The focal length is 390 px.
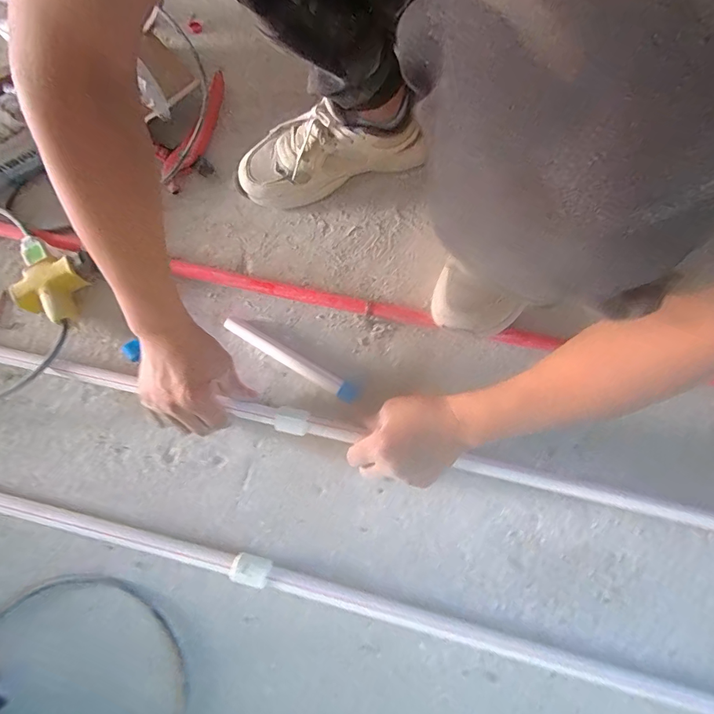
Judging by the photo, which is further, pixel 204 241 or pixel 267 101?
pixel 267 101

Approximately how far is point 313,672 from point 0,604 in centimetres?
36.8

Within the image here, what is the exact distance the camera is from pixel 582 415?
1.119ft

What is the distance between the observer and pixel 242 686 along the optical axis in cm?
41.7

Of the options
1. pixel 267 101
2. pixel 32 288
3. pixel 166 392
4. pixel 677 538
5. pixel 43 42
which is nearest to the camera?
pixel 43 42

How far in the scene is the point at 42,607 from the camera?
433 mm

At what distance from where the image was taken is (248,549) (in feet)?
1.478

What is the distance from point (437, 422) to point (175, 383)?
0.271 metres

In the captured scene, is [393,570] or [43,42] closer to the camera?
[43,42]

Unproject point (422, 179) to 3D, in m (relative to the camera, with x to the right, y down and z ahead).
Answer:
(0.097, -0.264, 0.580)

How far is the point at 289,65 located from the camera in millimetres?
645

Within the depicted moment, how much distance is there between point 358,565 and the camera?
44.9 centimetres

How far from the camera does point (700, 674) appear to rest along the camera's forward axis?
41.2 cm

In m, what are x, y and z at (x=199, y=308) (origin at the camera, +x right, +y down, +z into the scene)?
(-0.217, -0.067, 0.535)

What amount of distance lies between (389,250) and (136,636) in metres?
0.561

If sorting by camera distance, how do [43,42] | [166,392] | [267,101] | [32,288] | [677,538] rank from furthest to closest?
[267,101], [32,288], [677,538], [166,392], [43,42]

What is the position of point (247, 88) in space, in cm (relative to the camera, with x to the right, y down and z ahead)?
(-17.8, -43.6, 63.2)

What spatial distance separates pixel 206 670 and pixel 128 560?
0.147 meters

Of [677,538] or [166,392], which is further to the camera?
[677,538]

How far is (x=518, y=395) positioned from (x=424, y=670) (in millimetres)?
318

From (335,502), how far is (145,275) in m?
0.323

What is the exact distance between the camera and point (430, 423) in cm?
39.4

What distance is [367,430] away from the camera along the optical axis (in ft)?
1.480
